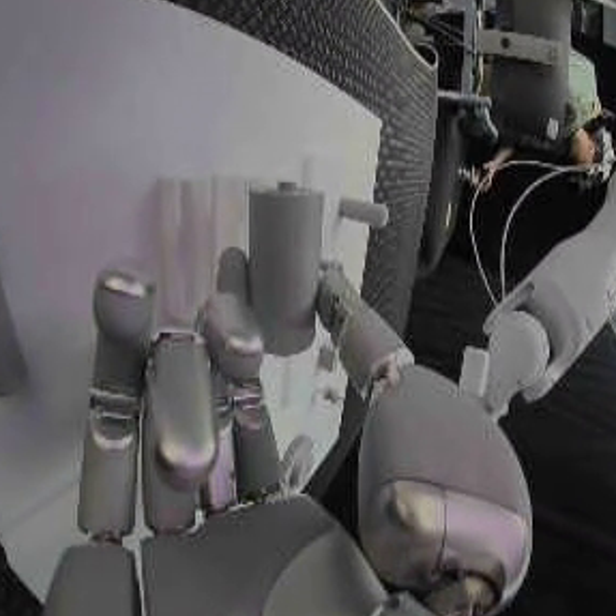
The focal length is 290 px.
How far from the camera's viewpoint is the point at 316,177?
21.6cm

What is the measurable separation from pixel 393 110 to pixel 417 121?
13.8 cm

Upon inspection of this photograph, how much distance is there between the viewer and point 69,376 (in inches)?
3.66

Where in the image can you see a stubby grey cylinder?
[282,267]

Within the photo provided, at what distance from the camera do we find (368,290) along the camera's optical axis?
39.3 cm

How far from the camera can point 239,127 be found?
14.3 centimetres

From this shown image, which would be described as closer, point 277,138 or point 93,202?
point 93,202

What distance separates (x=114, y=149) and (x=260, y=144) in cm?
8.7

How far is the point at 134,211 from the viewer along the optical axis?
4.16 inches

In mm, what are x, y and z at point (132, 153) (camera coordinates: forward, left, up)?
(99, 71, 52)

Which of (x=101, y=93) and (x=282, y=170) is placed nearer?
(x=101, y=93)

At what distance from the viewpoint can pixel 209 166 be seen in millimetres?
134

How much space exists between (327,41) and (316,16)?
2.1 centimetres

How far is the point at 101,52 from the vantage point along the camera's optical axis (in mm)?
76

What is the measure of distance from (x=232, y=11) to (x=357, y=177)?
0.602 feet

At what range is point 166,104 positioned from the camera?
0.11 metres

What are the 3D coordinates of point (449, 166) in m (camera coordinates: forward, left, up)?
(1.094, -0.599, 0.481)

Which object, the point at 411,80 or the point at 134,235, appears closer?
the point at 134,235
